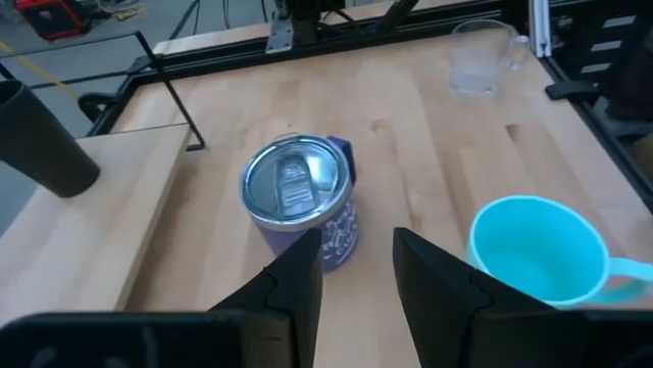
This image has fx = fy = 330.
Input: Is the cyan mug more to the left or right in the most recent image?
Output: right
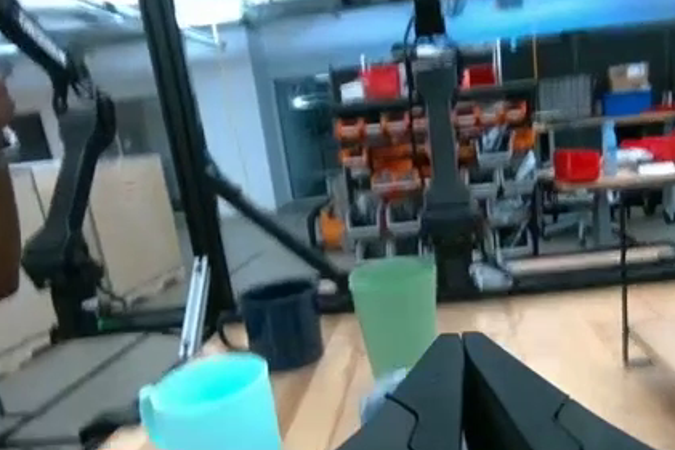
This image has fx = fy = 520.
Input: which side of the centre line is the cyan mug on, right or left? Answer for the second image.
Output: left
